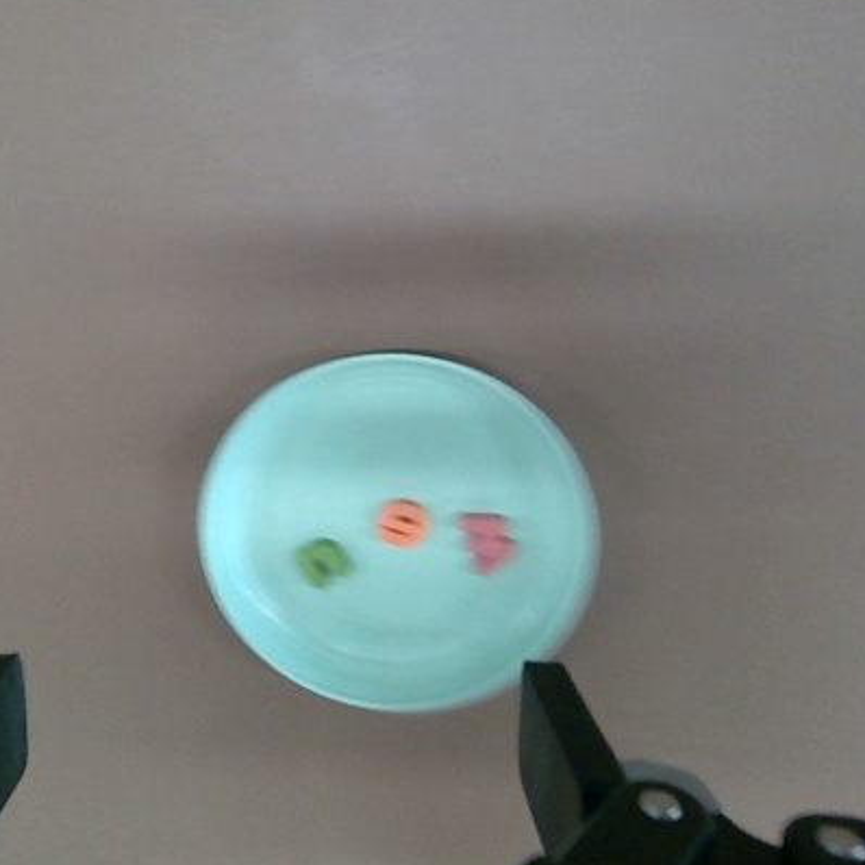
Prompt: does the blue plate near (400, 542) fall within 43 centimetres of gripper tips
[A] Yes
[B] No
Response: [A]

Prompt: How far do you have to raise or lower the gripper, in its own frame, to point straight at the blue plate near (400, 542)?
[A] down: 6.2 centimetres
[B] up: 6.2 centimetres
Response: [A]

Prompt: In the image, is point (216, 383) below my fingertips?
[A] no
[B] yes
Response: [A]

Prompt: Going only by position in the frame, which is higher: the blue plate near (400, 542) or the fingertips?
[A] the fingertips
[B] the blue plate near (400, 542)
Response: [B]

